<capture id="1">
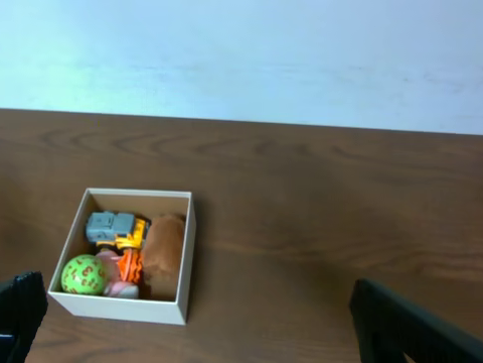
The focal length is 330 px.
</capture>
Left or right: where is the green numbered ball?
Left
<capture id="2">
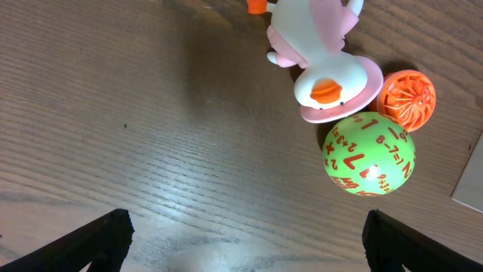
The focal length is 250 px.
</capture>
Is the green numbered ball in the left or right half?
Right
